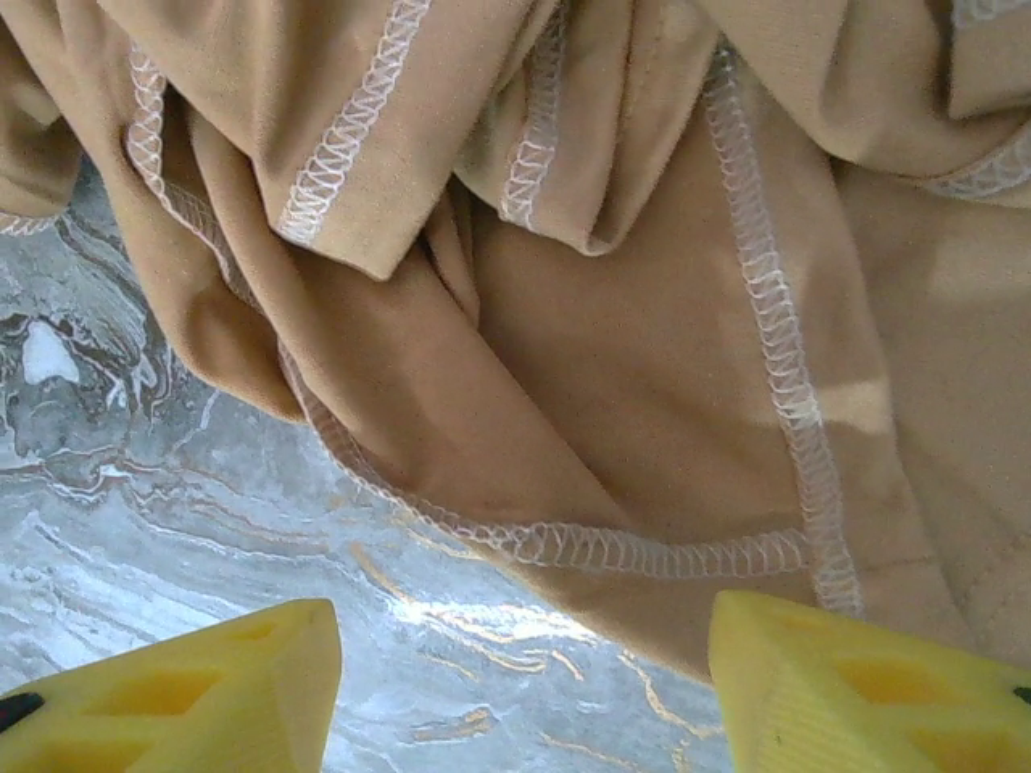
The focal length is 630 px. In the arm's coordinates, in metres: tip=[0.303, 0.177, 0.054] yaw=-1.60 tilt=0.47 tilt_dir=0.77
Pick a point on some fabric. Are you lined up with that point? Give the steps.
Fabric: at (641, 289)
Spot straight below the gripper: (550, 589)
Error right in the image ~ 0.012 m
Error up in the image ~ 0.050 m
Image right, in the arm's axes = (cos(yaw), sin(yaw)) = (cos(-1.60), sin(-1.60)) = (-0.029, -1.000)
Image up, in the arm's axes = (-sin(yaw), cos(yaw)) = (1.000, -0.029)
Move = error right * image right + error up * image up = 0.012 * (-0.029, -1.000) + 0.050 * (1.000, -0.029) = (0.050, -0.013) m
Goal = tip + move = (0.303, 0.177) + (0.050, -0.013) = (0.353, 0.164) m
Length of the move = sqrt(0.050**2 + (-0.013)**2) = 0.052 m
Lined up (within 0.02 m)? 0.052 >= 0.02, so no
